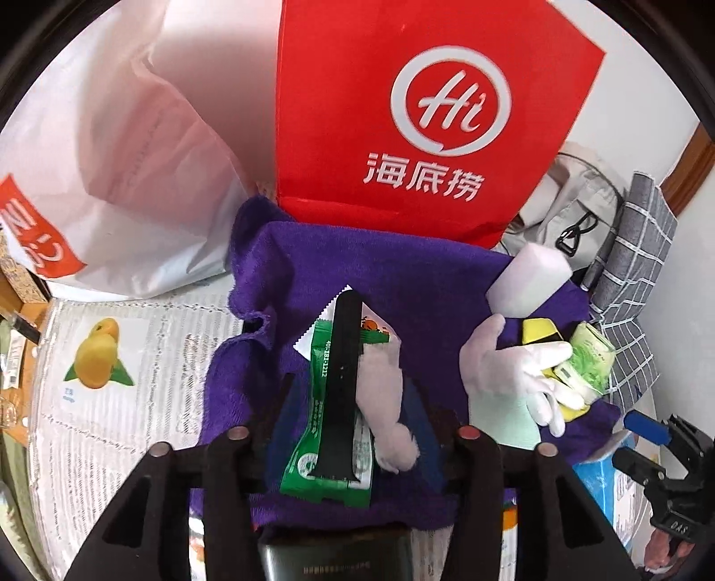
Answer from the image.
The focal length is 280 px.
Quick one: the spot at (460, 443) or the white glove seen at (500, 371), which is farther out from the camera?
The white glove seen at (500, 371)
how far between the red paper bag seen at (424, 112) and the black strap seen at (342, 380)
18.2 centimeters
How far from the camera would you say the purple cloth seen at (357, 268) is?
22.8 centimeters
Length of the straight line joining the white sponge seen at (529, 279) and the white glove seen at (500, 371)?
8.6 centimeters
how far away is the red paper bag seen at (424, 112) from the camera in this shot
14.0 centimeters
